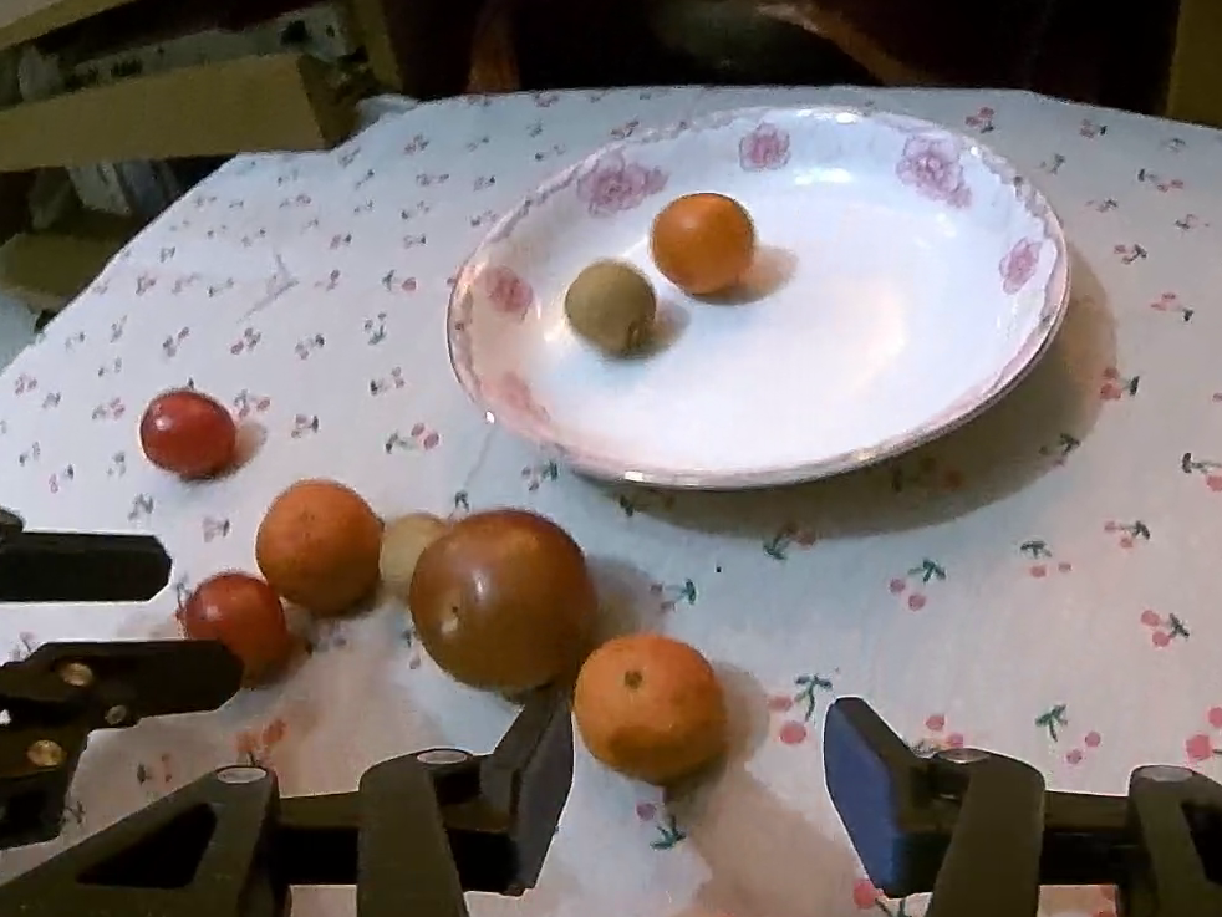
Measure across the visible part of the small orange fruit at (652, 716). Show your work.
True span ≈ 3.2 cm
Edges: (617, 638), (680, 777)
Span in pixels = √((680 − 617)² + (777 − 638)²) = 153 px
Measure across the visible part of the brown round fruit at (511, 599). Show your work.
True span ≈ 4.1 cm
Edges: (416, 630), (589, 575)
Span in pixels = √((589 − 416)² + (630 − 575)²) = 182 px
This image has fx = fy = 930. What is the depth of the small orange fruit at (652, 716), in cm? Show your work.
Distance = focal length × true span / span in pixels = 930 × 3.2 / 153 = 19.5 cm
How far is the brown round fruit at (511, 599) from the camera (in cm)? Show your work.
Distance = focal length × true span / span in pixels = 930 × 4.1 / 182 = 21.0 cm
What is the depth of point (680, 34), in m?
0.481
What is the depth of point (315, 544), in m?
0.226
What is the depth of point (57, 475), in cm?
30.2
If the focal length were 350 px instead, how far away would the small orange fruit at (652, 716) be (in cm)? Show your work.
Distance = focal length × true span / span in pixels = 350 × 3.2 / 153 = 7.3 cm
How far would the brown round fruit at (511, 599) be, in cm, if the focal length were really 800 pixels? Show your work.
Distance = focal length × true span / span in pixels = 800 × 4.1 / 182 = 18.0 cm
